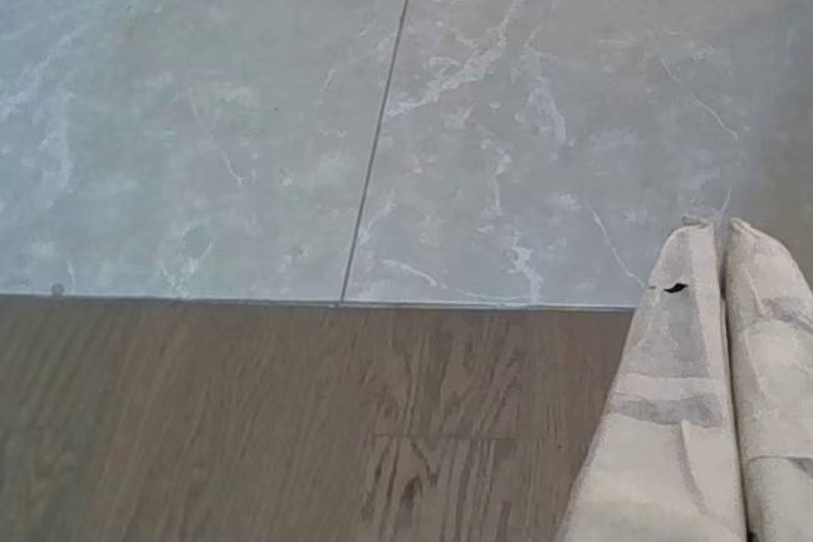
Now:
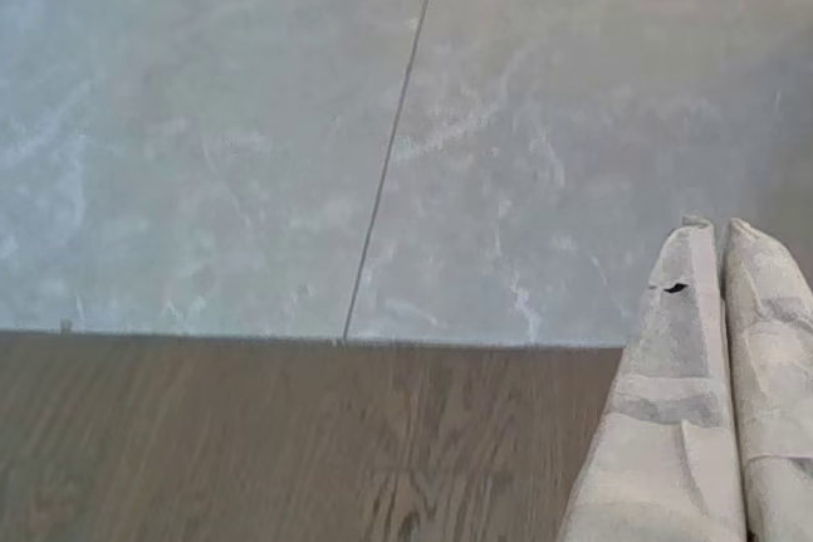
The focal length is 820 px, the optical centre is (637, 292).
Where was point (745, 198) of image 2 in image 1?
[754, 153]
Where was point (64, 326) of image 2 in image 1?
[56, 290]
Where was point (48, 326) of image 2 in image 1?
[39, 290]
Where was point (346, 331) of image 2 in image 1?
[343, 294]
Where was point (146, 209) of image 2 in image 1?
[134, 168]
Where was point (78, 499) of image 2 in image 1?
[77, 467]
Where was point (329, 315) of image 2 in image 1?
[326, 276]
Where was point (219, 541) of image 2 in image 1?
[220, 509]
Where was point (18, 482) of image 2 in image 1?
[16, 450]
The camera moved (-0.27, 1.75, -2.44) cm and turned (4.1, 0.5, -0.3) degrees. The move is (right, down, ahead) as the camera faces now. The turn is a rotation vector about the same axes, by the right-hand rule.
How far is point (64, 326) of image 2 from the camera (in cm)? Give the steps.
Match in image 1: (56, 290)
Lens distortion: small
With the camera's turn undone = (56, 290) rotated by (-4.1, -0.5, 0.3) degrees = (44, 346)
Shift in x = 44 − 64 = -20 px
Pixels from centre = 44 − 637 = -593 px
Depth = (focal length × move right − pixels from centre × move ahead) / shift = (820 × (-0.27) − (-593) × (-2.44)) / (-20) = (-221.4 − 1446.92) / (-20) = -1668.32 / (-20) = 83.4 cm
